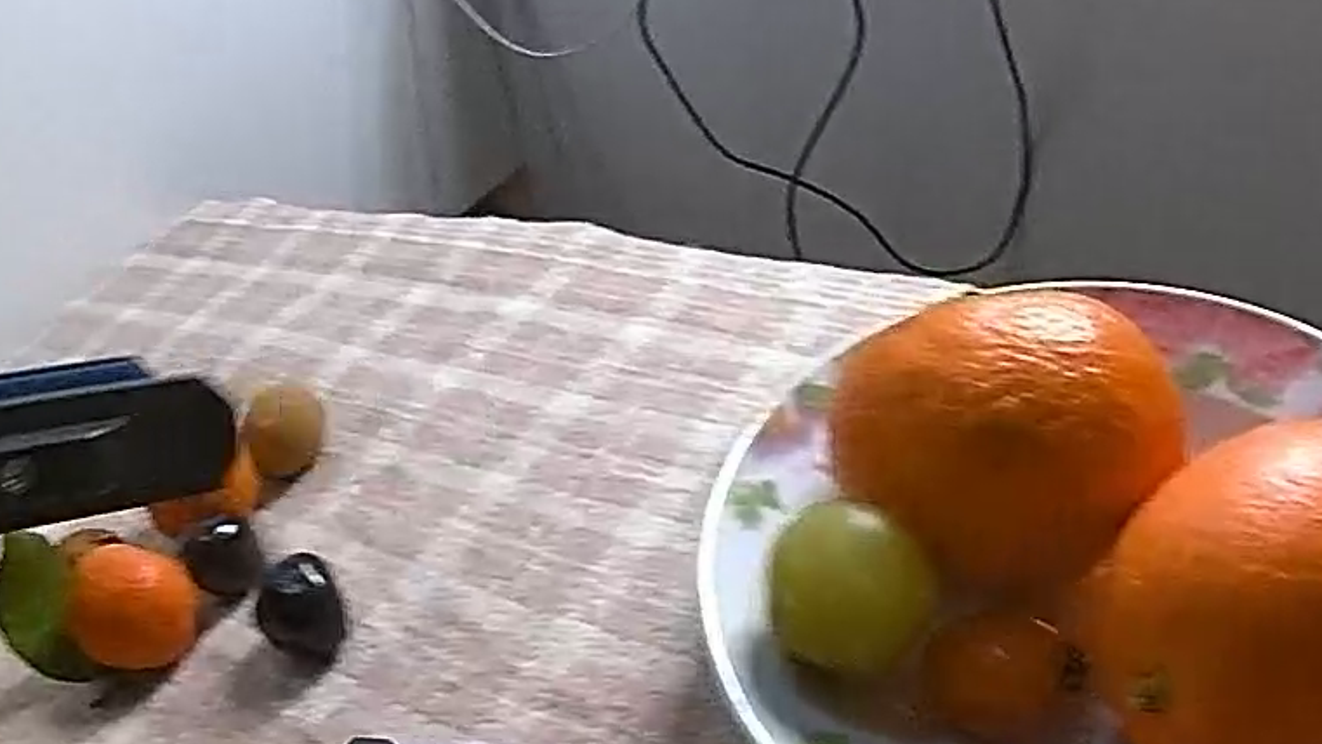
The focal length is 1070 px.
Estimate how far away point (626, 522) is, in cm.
27.8
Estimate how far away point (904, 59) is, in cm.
56.6
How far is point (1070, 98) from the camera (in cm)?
54.8
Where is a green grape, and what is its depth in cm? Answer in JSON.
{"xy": [855, 590], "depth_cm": 18.7}
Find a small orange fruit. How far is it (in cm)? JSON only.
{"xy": [131, 598], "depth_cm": 24.5}
